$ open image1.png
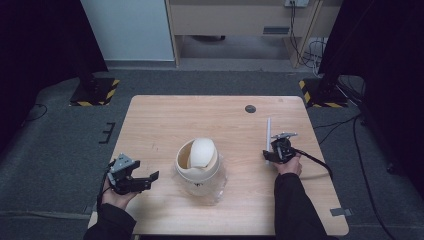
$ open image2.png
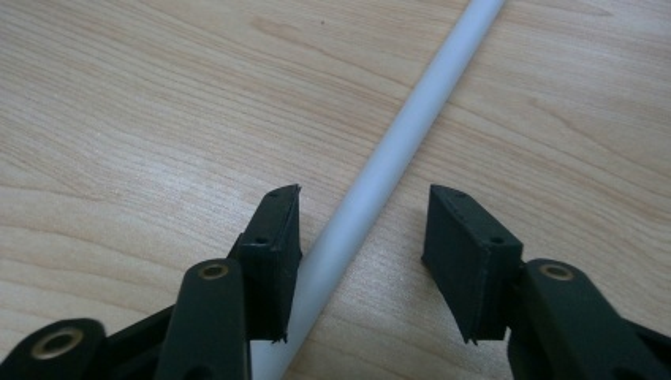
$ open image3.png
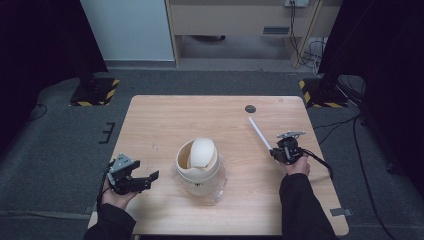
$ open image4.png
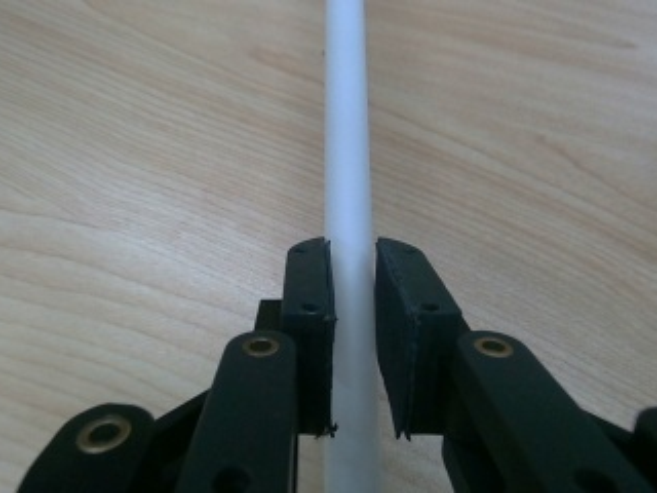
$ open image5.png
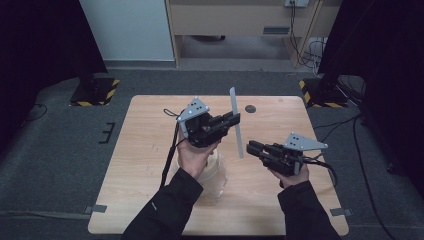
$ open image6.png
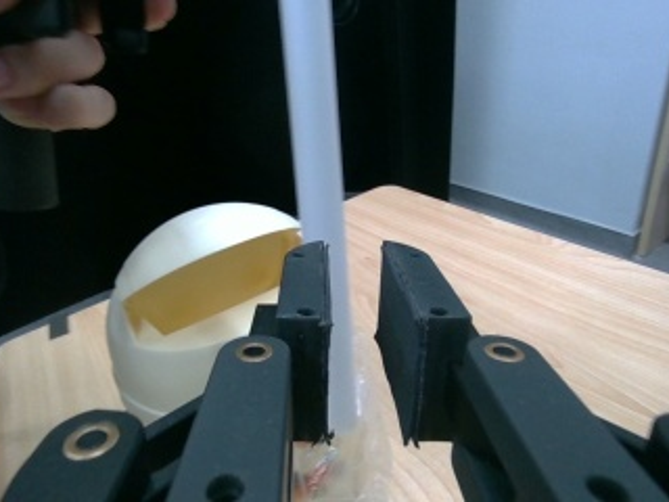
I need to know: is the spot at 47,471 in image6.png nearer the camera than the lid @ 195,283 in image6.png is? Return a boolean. True
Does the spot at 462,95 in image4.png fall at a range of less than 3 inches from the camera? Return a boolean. False
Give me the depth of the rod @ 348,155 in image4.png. Around 3.7 inches.
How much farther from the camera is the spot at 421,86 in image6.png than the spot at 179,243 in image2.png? 59.2 inches.
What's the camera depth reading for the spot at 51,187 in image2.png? Around 4.7 inches.
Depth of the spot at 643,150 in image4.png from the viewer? Around 6.3 inches.
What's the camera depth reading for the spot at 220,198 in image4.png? Around 6.2 inches.
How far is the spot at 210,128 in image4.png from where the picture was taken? Around 6.6 inches.
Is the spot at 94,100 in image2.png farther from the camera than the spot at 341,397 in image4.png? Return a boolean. True
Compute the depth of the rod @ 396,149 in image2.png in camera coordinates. Around 4.5 inches.
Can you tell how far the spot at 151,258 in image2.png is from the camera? Around 4.3 inches.
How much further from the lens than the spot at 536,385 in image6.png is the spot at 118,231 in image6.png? Around 46.0 inches.
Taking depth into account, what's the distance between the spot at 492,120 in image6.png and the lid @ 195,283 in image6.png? Around 67.1 inches.
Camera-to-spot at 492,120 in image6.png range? Around 66.9 inches.
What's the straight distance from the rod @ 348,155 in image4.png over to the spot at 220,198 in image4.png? Around 2.9 inches.
